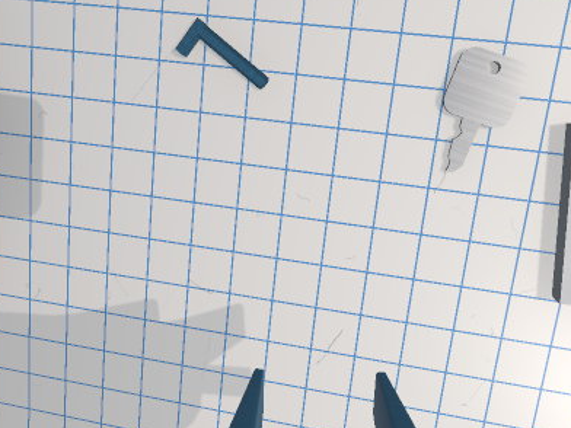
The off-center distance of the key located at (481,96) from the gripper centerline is 2.1 inches right.
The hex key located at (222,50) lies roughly 4.5 inches from the fingertips.
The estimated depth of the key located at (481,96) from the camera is 6.4 inches.
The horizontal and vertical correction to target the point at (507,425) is 2.8 inches right and 2.1 inches down.
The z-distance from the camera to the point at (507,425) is 7.2 inches.
